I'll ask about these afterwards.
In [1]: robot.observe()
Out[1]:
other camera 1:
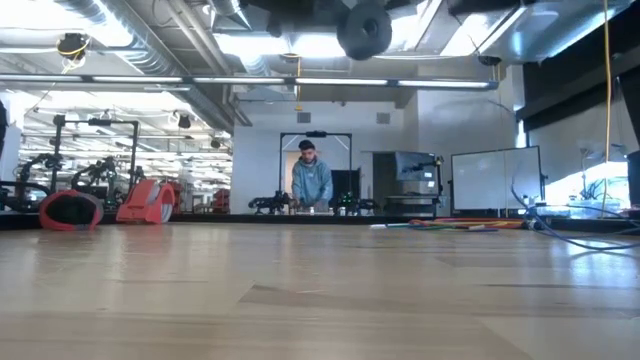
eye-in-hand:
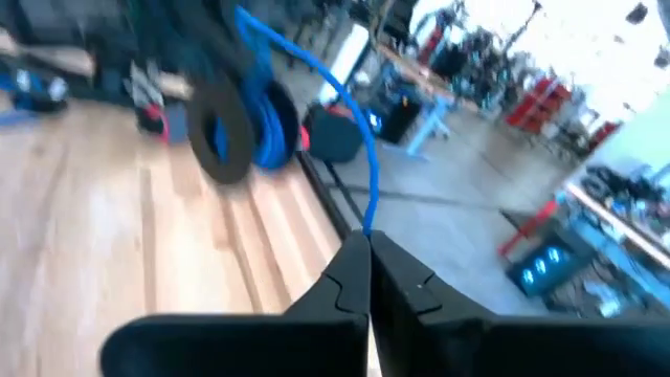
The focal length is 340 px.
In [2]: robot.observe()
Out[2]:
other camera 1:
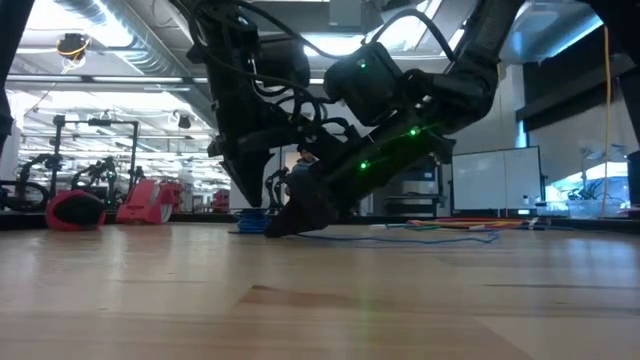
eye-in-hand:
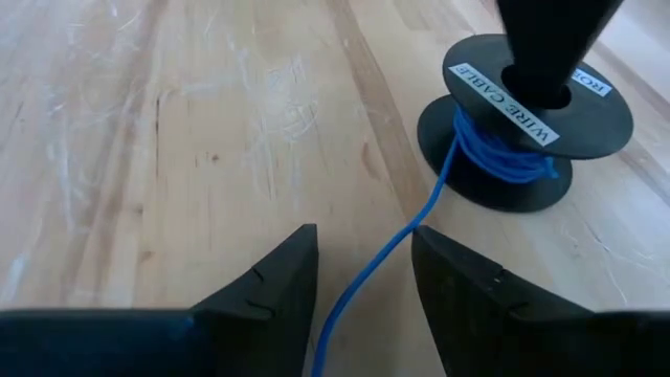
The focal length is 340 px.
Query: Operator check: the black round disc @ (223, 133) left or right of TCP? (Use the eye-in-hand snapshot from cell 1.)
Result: Left.
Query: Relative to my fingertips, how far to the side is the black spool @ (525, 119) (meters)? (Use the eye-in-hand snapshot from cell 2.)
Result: Probably 0.047 meters to the right.
